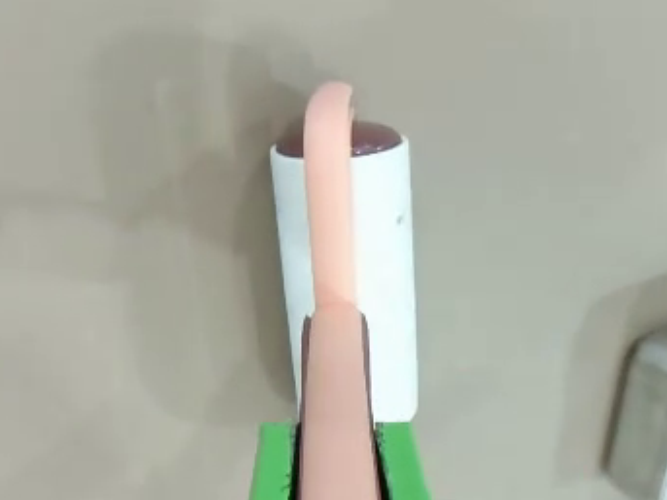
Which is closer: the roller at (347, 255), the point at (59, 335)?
the roller at (347, 255)
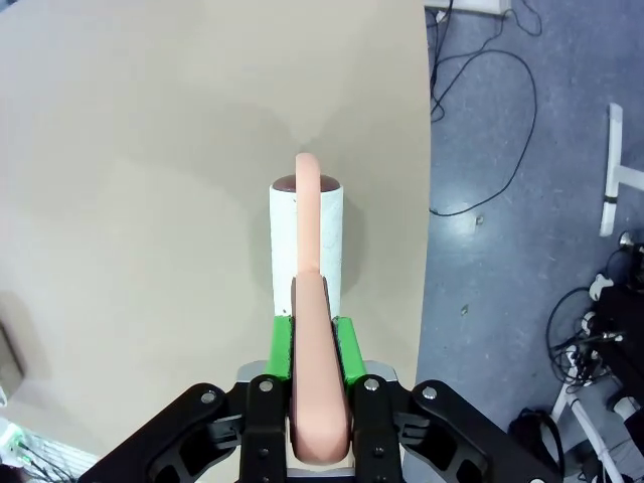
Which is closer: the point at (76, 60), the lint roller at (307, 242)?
the lint roller at (307, 242)
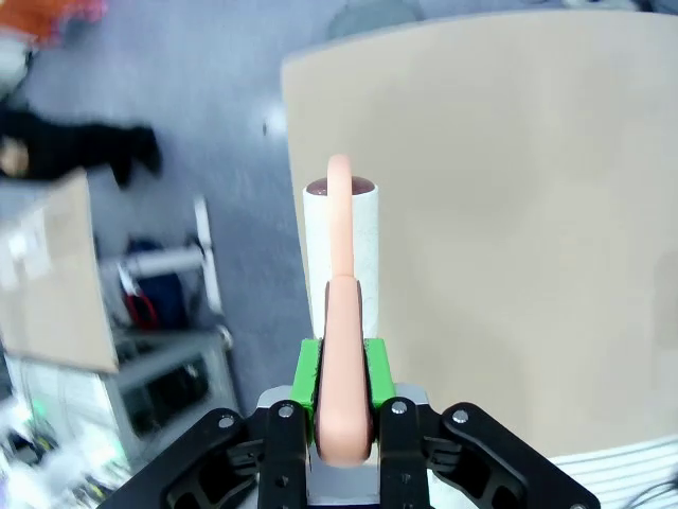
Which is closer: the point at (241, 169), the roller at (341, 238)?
the roller at (341, 238)
